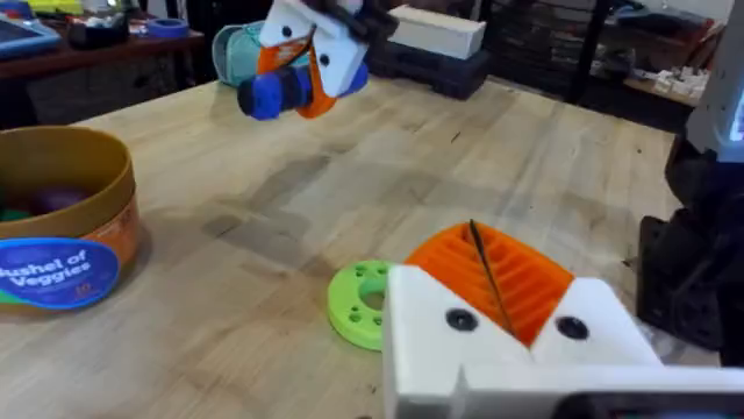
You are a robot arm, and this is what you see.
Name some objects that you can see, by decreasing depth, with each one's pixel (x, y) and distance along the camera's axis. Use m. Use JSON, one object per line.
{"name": "blue tape roll", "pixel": [169, 28], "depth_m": 1.265}
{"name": "black case", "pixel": [80, 36], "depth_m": 1.082}
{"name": "white box", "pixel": [433, 32], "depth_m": 0.864}
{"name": "black case", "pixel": [451, 77], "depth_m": 0.838}
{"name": "teal mesh basket", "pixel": [236, 49], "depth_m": 0.726}
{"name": "brown plastic bucket", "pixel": [97, 163], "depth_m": 0.374}
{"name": "purple toy vegetable", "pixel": [48, 200], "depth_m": 0.368}
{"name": "green plastic ring", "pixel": [360, 324], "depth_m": 0.335}

